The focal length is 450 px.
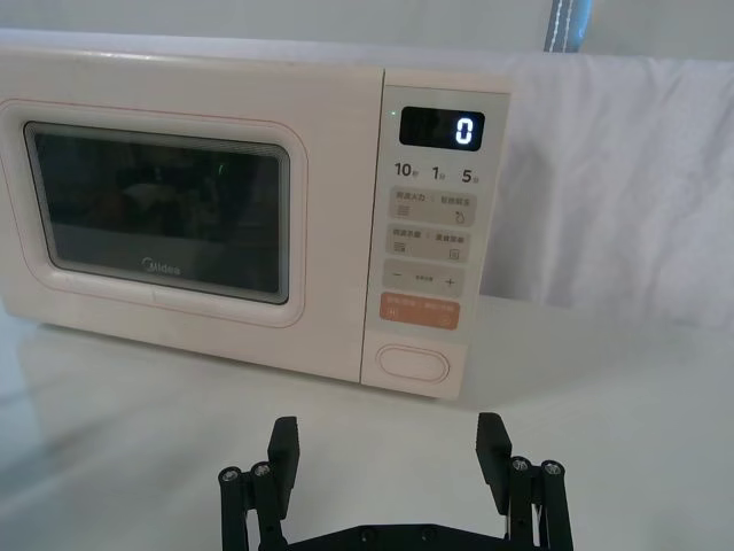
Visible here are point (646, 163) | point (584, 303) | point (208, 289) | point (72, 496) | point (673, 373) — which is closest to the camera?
point (72, 496)

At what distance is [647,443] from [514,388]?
0.355 ft

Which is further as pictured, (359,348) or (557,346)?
(557,346)

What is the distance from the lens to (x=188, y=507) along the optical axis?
271 mm

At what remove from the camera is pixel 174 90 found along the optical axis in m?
0.313

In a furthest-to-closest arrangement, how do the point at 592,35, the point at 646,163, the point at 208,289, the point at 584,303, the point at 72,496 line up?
the point at 592,35, the point at 584,303, the point at 646,163, the point at 208,289, the point at 72,496

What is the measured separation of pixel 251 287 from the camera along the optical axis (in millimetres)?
370

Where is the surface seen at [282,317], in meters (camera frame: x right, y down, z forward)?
(-0.068, 0.032, 0.367)

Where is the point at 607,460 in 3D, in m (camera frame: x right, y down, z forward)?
(0.180, 0.136, 0.334)

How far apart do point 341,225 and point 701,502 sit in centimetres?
31.3

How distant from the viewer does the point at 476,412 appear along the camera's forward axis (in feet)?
1.227

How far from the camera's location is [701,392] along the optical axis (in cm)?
42.7

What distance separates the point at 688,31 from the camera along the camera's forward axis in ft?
2.280

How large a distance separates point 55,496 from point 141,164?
232 mm

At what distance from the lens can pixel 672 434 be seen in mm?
367

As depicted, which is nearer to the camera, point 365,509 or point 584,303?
point 365,509

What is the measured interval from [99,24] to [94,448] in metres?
0.924

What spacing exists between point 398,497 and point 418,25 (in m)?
0.762

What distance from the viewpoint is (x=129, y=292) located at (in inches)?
15.34

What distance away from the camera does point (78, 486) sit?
0.279 meters

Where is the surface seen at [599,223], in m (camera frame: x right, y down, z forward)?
(0.318, -0.075, 0.613)

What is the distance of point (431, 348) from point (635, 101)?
44.0 cm

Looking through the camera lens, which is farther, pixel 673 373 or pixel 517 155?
pixel 517 155
